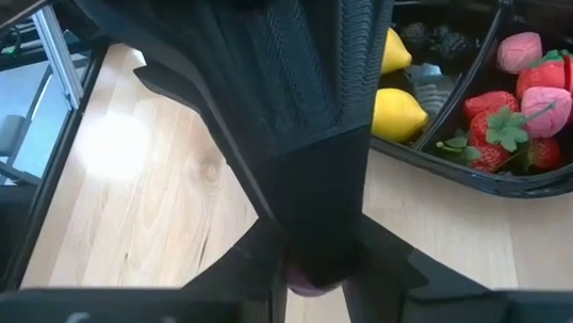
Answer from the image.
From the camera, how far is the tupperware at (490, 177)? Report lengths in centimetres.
20.8

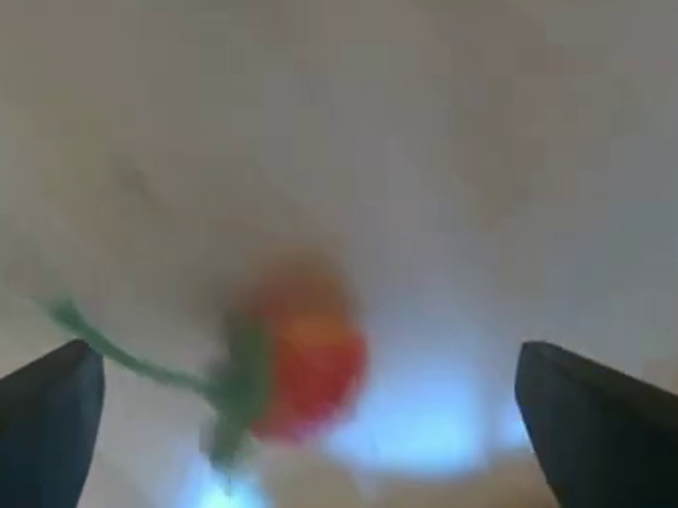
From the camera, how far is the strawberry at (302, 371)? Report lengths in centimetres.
11.2

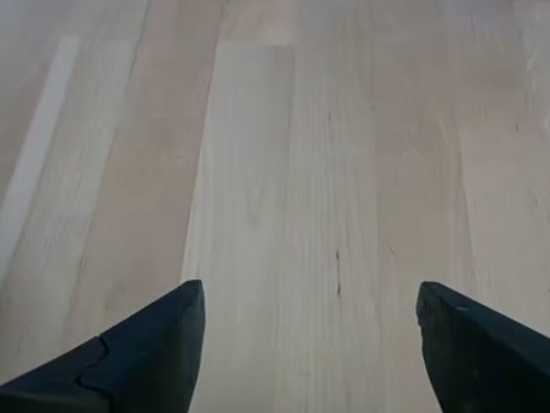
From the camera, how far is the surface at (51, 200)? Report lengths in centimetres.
23.0

